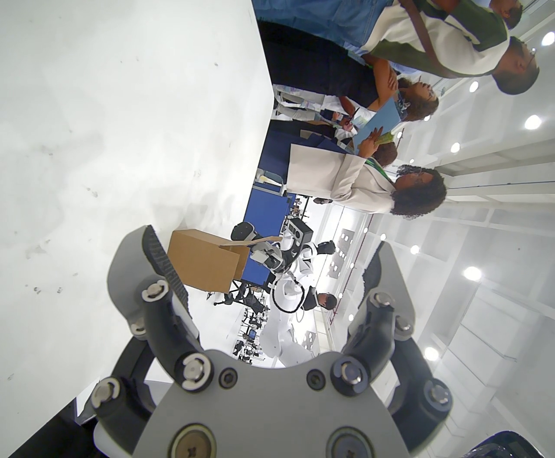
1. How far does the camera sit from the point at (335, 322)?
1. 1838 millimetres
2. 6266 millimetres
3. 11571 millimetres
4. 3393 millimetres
2.
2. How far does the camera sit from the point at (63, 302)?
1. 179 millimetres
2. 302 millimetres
1.
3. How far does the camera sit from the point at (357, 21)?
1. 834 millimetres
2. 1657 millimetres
1.
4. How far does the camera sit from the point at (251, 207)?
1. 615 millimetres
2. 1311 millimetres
2.
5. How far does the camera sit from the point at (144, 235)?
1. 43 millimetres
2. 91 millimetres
2.
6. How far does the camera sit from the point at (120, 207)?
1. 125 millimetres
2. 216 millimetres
2.
